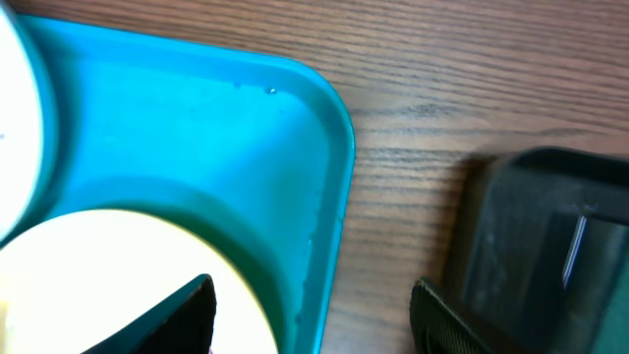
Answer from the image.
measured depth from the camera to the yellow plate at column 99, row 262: 0.188 m
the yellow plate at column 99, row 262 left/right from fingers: Left 0.126 m
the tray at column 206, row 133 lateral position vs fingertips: Left 0.061 m
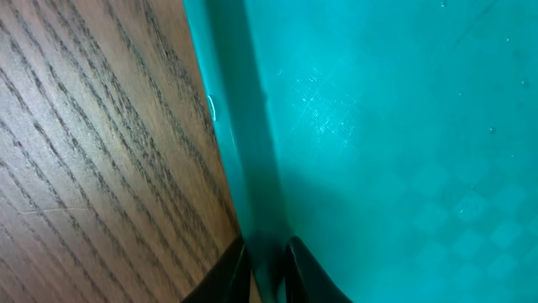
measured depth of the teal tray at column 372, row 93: 0.092 m
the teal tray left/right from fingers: Right 0.036 m
